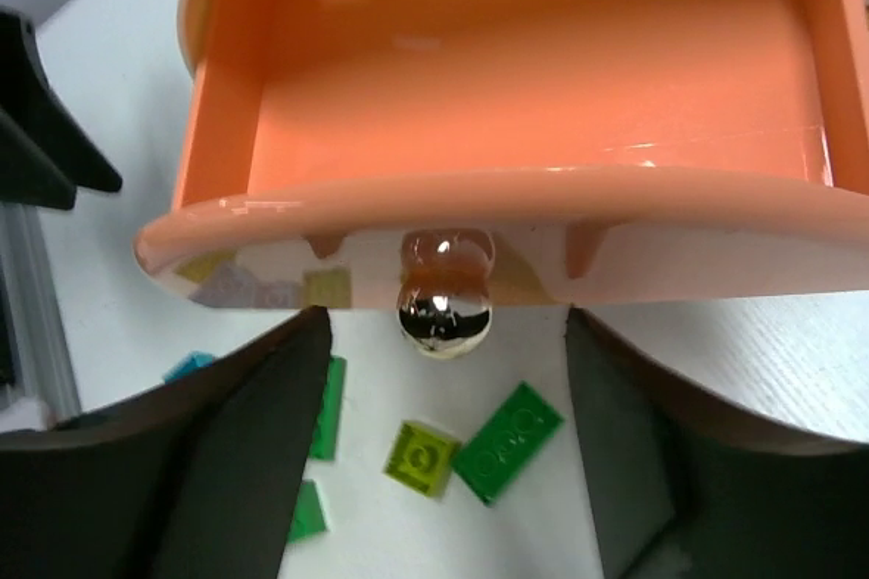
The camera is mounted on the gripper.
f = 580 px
left or right to line up w/ the small green brick at x=492, y=458? right
How far does the small green brick at x=492, y=458 lie from the point of view of this shot? Roughly is fine. Spell it out. thirty-two centimetres
